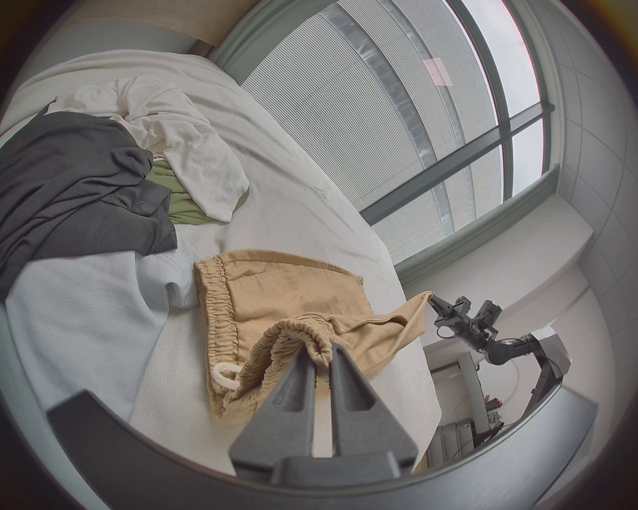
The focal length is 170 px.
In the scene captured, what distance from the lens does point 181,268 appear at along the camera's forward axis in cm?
13.4

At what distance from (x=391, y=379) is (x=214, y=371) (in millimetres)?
467

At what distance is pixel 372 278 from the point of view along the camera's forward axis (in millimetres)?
675

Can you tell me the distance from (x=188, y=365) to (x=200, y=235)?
15.0 cm

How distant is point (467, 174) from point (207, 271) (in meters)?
1.836

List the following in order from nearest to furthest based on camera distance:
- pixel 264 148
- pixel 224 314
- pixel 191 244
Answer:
pixel 224 314
pixel 191 244
pixel 264 148

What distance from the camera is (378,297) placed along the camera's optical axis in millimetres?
622

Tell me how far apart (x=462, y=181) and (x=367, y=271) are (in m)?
1.374

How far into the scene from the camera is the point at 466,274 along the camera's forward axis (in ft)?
5.117

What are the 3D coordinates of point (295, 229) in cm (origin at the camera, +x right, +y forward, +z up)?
(-5.1, 38.1, 5.7)

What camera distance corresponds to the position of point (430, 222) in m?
1.469

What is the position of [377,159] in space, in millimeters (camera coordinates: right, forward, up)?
(437, 1125, 704)

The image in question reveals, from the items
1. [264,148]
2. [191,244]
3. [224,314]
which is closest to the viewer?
[224,314]

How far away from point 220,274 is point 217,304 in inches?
1.40

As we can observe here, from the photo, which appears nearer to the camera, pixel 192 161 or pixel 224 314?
pixel 224 314

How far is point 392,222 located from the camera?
145.4 cm

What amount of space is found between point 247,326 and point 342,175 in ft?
4.129

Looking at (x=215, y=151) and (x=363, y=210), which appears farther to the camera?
(x=363, y=210)

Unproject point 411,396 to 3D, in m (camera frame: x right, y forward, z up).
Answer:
(0.312, 0.432, -0.474)

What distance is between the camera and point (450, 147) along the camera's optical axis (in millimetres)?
1039

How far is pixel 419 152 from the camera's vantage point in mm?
1086

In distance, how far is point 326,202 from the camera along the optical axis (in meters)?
0.667

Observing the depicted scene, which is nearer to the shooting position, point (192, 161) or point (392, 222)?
point (192, 161)
